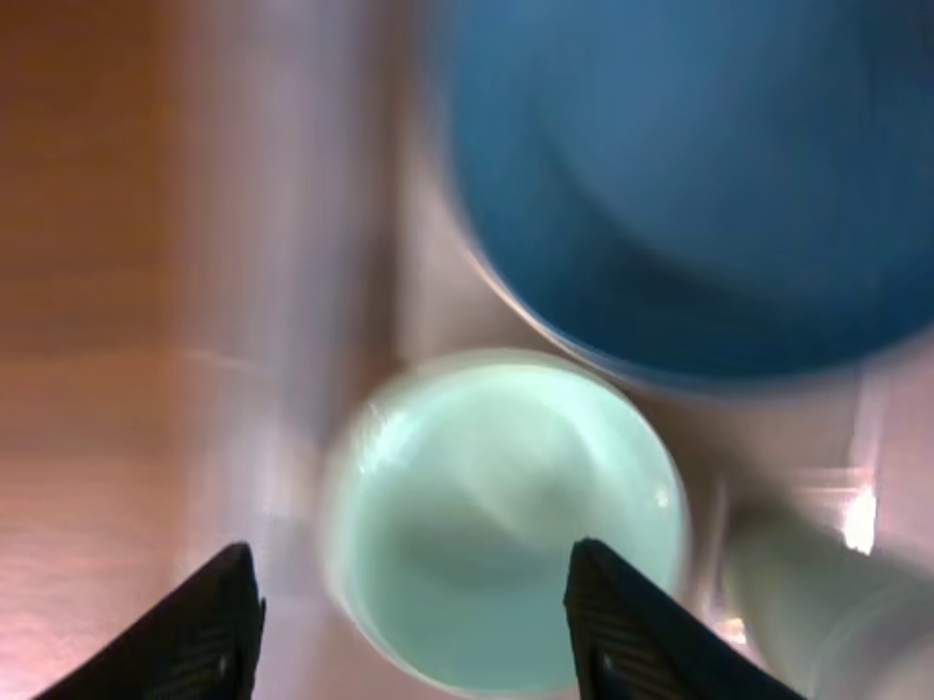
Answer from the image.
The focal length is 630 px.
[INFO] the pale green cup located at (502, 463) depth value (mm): 283
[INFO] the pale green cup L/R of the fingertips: right
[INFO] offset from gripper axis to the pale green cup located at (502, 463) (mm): right by 38; down by 98
